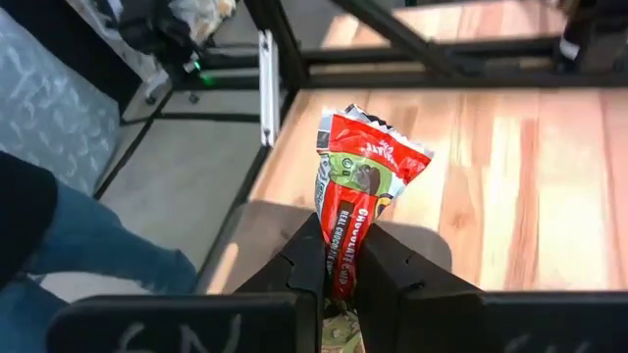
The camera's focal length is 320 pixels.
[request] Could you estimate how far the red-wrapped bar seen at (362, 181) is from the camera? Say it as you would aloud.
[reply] Eight centimetres
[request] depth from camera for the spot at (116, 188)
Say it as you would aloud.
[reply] One hundred eighty-six centimetres
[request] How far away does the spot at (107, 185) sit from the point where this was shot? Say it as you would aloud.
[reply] One hundred ninety-one centimetres
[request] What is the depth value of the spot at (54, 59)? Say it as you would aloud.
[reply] One hundred seventy-five centimetres
